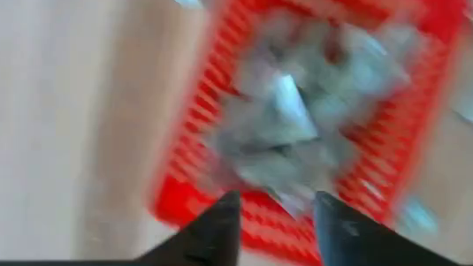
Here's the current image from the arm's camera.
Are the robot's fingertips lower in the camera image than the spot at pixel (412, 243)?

No.

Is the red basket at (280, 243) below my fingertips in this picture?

Yes.

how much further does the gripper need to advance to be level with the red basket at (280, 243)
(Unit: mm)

32mm.

